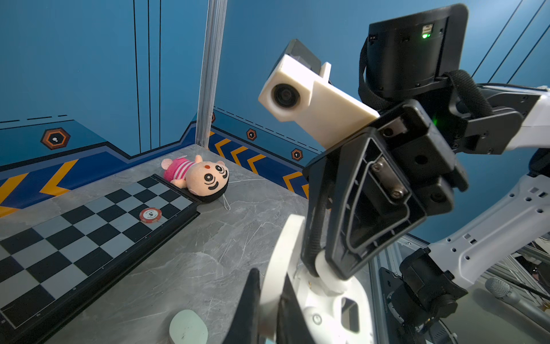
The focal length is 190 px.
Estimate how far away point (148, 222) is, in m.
0.386
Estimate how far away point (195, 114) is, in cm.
78.1
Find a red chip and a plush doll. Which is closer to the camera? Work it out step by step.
Red chip: at (149, 215), depth: about 39.9 cm
Plush doll: at (203, 177), depth: about 49.1 cm
Depths: 39.9 < 49.1
Closer to the camera: red chip
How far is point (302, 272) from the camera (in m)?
0.108
